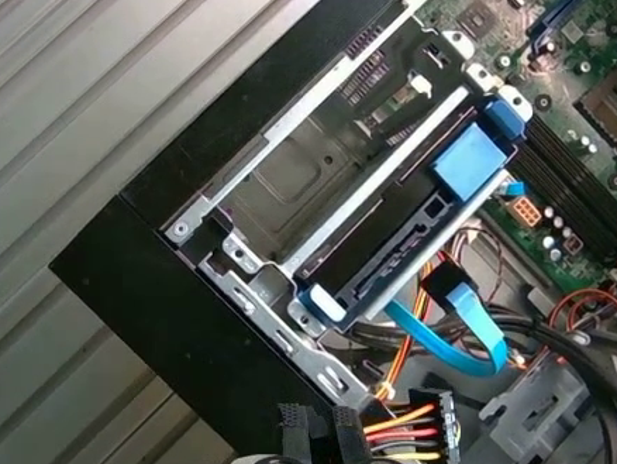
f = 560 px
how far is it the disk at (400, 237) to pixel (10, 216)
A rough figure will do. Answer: 26 cm
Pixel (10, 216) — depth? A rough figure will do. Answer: 35 cm
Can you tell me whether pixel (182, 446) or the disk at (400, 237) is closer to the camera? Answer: the disk at (400, 237)
